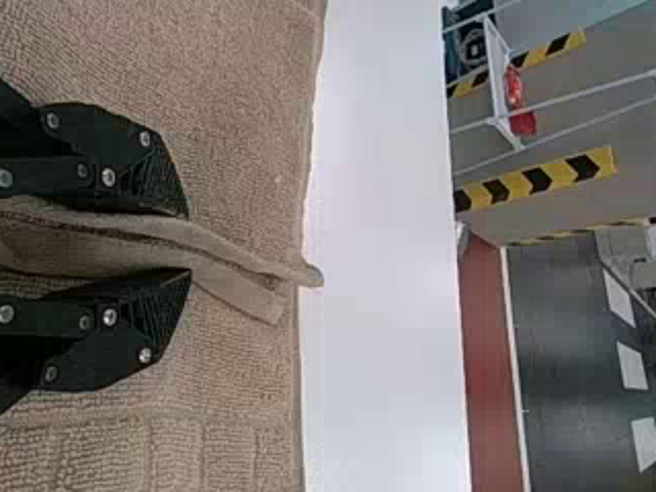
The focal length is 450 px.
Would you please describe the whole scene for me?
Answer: A black two-fingered gripper is pinching a fold of a tan, textured towel that lies beside a plain white surface. Beyond that, the background shows a grey area with striped hazard markings, a red strip and a dark floor with white patches.
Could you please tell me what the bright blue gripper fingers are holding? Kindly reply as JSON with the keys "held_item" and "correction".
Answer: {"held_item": "a fold of brown fabric", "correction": "The gripper fingers are black, not bright blue."}
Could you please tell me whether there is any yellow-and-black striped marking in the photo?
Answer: Yes, yellow-and-black striped marking is visible in the background.
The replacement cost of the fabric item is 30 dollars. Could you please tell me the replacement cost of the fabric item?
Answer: The replacement cost of the fabric item is 30 dollars.
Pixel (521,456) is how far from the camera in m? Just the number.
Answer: 2.61
